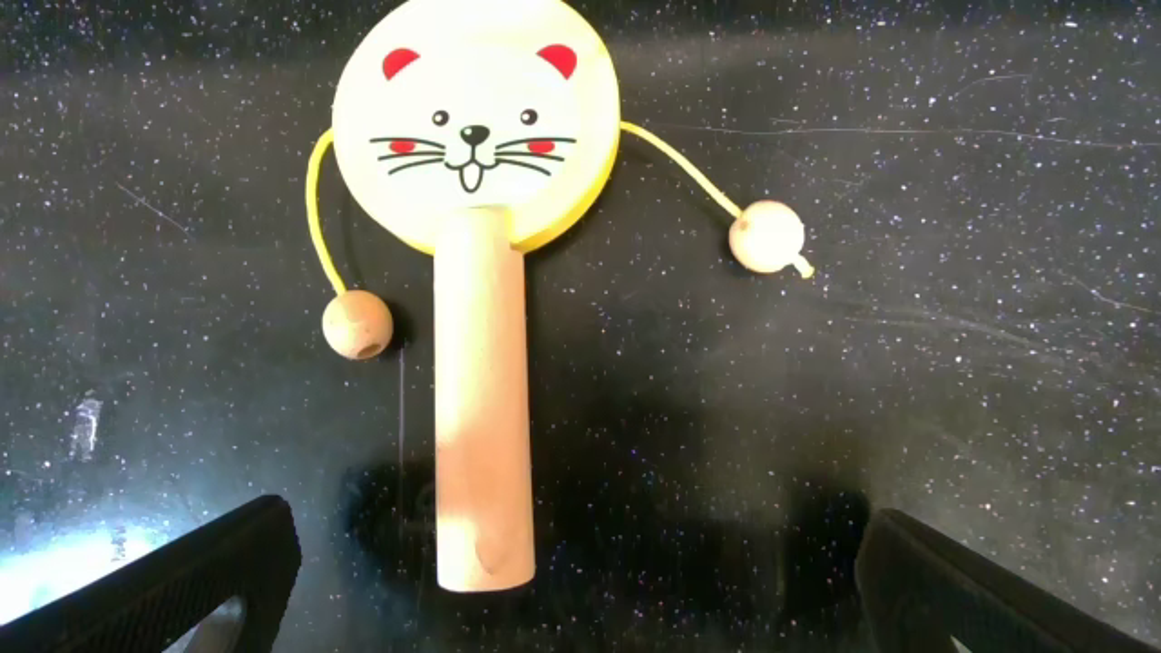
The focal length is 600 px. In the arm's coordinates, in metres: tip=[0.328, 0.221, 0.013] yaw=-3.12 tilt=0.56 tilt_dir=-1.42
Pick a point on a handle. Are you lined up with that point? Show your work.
Handle: at (485, 474)
Going straight down, the gripper lands at: (579, 512)
Offset right in the picture ≈ -0.013 m
Offset up in the picture ≈ 0.009 m
Picture right, in the arm's axes = (cos(yaw), sin(yaw)) = (cos(-3.12), sin(-3.12)) = (-1.000, -0.022)
Picture up, in the arm's axes = (-sin(yaw), cos(yaw)) = (0.022, -1.000)
Move = offset right × picture right + offset up × picture up = -0.013 × (-1.000, -0.022) + 0.009 × (0.022, -1.000) = (0.013, -0.009) m
Target = tip + move = (0.328, 0.221) + (0.013, -0.009) = (0.341, 0.212) m
Distance to move = √(0.013² + (-0.009)²) = 0.016 m
Lined up (within 0.02 m)? 0.016 < 0.02, so yes
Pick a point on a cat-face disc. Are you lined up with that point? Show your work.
Cat-face disc: at (476, 126)
Going straight down, the gripper lands at: (579, 512)
Offset right in the picture ≈ -0.016 m
Offset up in the picture ≈ 0.059 m
Picture right, in the arm's axes = (cos(yaw), sin(yaw)) = (cos(-3.12), sin(-3.12)) = (-1.000, -0.022)
Picture up, in the arm's axes = (-sin(yaw), cos(yaw)) = (0.022, -1.000)
Move = offset right × picture right + offset up × picture up = -0.016 × (-1.000, -0.022) + 0.059 × (0.022, -1.000) = (0.017, -0.059) m
Target = tip + move = (0.328, 0.221) + (0.017, -0.059) = (0.345, 0.162) m
Distance to move = √(0.017² + (-0.059)²) = 0.061 m
Lined up (within 0.02 m)? 0.061 ≥ 0.02, so no
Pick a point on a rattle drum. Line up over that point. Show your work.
Rattle drum: at (483, 363)
Going straight down, the gripper lands at: (579, 512)
Offset right in the picture ≈ -0.013 m
Offset up in the picture ≈ 0.025 m
Picture right, in the arm's axes = (cos(yaw), sin(yaw)) = (cos(-3.12), sin(-3.12)) = (-1.000, -0.022)
Picture up, in the arm's axes = (-sin(yaw), cos(yaw)) = (0.022, -1.000)
Move = offset right × picture right + offset up × picture up = -0.013 × (-1.000, -0.022) + 0.025 × (0.022, -1.000) = (0.014, -0.025) m
Target = tip + move = (0.328, 0.221) + (0.014, -0.025) = (0.342, 0.196) m
Distance to move = √(0.014² + (-0.025)²) = 0.029 m
Lined up already (within 0.02 m)? 0.029 ≥ 0.02, so no
